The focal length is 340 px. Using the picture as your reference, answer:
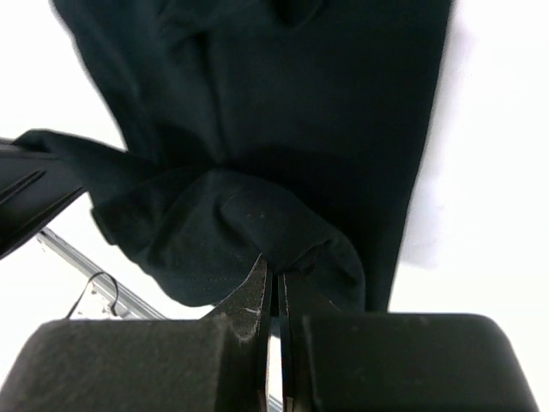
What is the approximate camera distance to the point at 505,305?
0.155 meters

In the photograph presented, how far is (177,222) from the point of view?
0.597 feet

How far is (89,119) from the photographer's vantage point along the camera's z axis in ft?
1.007

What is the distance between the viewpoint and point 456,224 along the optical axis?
14.9cm

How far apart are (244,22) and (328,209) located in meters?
0.096

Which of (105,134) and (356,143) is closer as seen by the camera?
(356,143)

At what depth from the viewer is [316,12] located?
13.2cm

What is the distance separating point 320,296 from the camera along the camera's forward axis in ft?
0.312

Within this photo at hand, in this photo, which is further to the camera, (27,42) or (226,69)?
(27,42)

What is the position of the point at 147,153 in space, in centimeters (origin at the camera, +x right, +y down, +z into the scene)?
(-9.3, -3.9, 23.9)

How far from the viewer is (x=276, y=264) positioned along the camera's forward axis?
0.124 metres

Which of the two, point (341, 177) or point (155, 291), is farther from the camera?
point (155, 291)

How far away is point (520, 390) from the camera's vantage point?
0.030 metres

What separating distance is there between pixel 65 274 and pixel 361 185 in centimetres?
85.4

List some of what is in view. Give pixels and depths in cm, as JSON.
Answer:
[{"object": "black t-shirt", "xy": [274, 233], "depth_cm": 13.6}]

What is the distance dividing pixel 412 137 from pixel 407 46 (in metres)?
0.035

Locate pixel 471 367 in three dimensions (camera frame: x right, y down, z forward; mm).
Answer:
(18, 15, 31)

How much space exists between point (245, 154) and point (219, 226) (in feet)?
0.157
